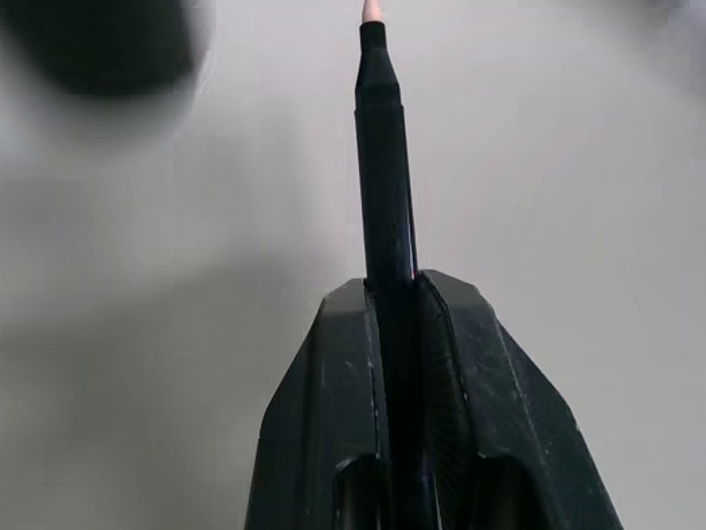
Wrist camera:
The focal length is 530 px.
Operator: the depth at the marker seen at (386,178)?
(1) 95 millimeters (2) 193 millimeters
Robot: 1
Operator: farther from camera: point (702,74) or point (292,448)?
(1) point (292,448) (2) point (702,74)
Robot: 2
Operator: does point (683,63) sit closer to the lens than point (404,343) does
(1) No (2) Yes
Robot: 1
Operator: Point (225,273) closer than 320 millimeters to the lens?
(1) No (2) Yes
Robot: 2
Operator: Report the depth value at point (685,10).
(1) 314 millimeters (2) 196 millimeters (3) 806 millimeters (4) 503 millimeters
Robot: 2
